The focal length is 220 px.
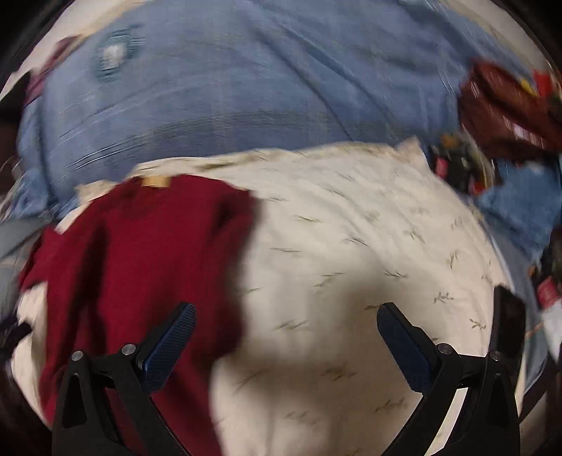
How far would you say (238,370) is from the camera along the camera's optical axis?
130mm

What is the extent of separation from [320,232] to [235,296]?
10.4 centimetres

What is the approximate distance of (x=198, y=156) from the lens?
35.9 centimetres

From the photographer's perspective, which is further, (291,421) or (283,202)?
(283,202)

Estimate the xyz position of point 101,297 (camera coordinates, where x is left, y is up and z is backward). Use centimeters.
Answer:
(19.6, -6.3, -16.4)

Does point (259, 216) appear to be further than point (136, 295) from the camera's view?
Yes

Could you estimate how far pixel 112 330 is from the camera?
144 millimetres

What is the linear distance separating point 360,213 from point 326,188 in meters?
0.058

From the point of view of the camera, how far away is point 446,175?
1.046ft

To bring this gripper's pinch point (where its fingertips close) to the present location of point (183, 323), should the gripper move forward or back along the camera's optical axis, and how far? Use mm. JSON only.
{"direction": "back", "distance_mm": 38}

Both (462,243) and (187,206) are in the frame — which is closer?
(462,243)

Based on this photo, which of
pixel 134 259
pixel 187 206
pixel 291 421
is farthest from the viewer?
pixel 187 206

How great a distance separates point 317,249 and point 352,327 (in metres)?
0.080

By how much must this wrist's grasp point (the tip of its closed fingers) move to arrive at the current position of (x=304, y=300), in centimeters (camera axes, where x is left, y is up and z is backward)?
(-1.5, -1.2, -3.6)

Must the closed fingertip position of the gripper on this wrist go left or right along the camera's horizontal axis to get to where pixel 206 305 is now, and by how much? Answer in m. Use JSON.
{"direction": "left", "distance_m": 0.058}

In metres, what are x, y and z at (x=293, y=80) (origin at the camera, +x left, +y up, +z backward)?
(-0.016, 0.264, -0.290)

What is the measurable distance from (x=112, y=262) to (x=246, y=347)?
19.0cm

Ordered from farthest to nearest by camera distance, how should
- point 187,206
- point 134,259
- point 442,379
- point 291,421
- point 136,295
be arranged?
point 187,206 → point 134,259 → point 136,295 → point 291,421 → point 442,379

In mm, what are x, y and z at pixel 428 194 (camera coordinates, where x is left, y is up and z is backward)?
(-197, 61, -244)

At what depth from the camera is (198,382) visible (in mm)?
115

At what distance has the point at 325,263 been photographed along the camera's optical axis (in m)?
0.188

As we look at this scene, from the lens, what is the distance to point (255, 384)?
0.405 feet

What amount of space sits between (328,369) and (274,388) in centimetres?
4.0

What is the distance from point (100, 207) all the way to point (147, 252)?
196 millimetres

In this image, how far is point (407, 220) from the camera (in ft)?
0.708

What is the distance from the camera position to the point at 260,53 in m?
0.265

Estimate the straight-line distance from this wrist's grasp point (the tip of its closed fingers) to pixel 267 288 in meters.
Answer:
0.048
